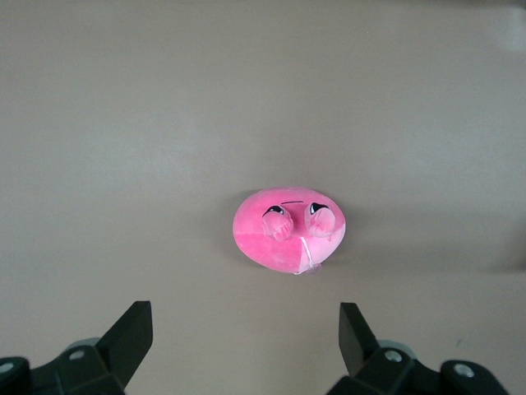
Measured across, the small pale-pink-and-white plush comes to 17 cm.
